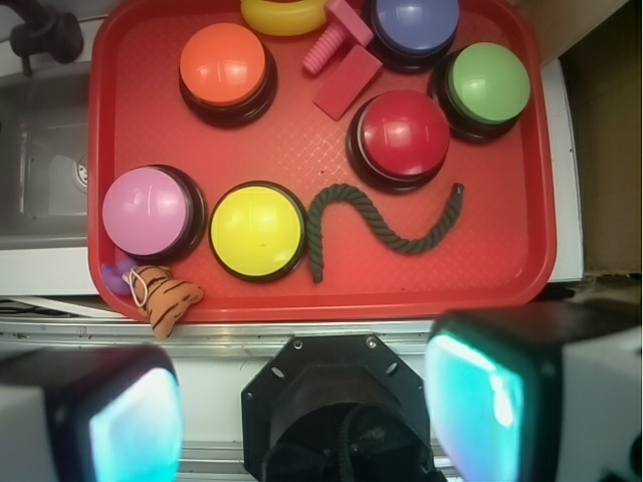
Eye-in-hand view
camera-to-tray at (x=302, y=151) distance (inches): 11.7
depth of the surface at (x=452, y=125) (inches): 11.3
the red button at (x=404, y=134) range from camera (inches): 10.3
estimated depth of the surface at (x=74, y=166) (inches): 11.9
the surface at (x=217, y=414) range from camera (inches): 11.2
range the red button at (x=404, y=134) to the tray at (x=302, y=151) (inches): 3.5
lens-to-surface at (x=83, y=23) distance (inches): 12.2
